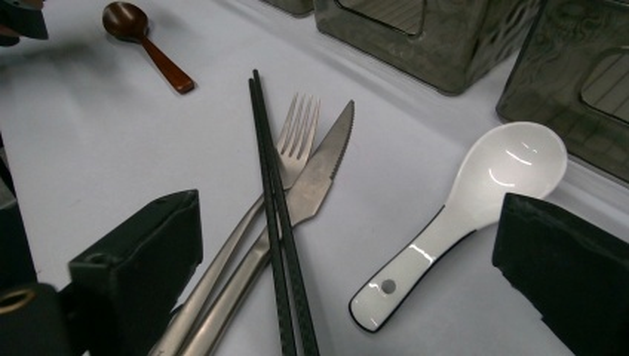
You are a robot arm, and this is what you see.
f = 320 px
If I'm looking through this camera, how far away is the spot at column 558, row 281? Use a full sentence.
The spot at column 558, row 281 has a depth from the camera of 7.1 cm.

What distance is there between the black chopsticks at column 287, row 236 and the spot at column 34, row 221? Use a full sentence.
Measured point to point, the black chopsticks at column 287, row 236 and the spot at column 34, row 221 are 16.4 cm apart.

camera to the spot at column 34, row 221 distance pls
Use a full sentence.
The spot at column 34, row 221 has a depth from the camera of 19.9 cm.

